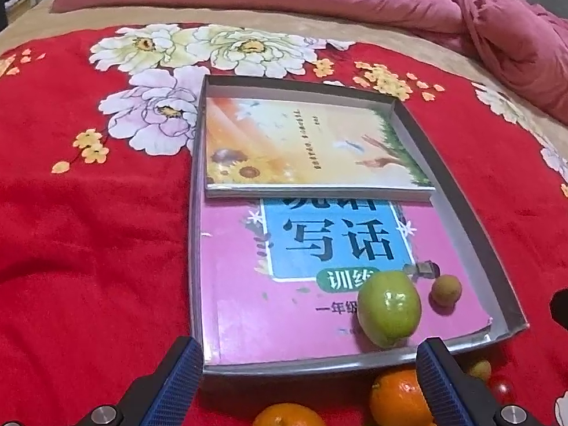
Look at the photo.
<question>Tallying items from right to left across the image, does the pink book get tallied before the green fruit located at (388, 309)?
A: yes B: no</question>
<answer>B</answer>
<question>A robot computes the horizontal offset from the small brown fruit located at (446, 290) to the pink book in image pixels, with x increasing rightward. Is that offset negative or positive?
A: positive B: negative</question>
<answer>B</answer>
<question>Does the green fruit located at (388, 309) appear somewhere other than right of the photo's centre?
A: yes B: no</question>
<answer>B</answer>
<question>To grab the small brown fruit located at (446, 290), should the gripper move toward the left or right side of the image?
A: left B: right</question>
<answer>B</answer>
